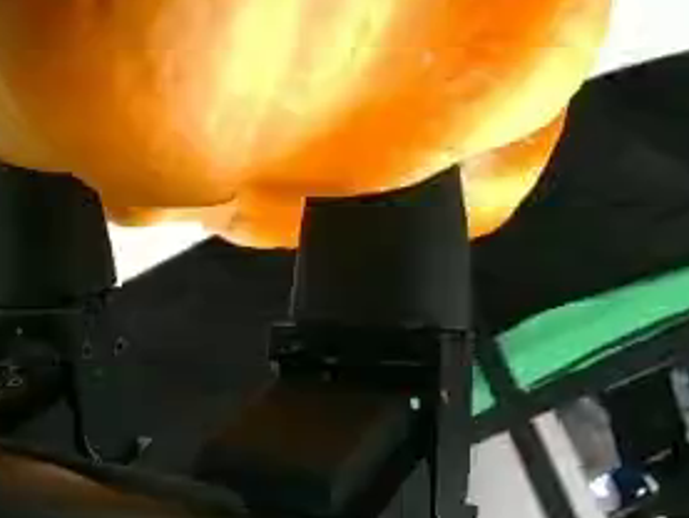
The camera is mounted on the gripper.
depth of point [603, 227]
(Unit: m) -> 0.842 m
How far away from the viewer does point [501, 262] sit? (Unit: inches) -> 32.8 in
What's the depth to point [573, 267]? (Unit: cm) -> 83.7 cm
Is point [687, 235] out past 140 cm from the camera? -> no
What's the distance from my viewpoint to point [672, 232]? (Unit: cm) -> 84.6 cm
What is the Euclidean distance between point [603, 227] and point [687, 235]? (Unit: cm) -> 7.4 cm
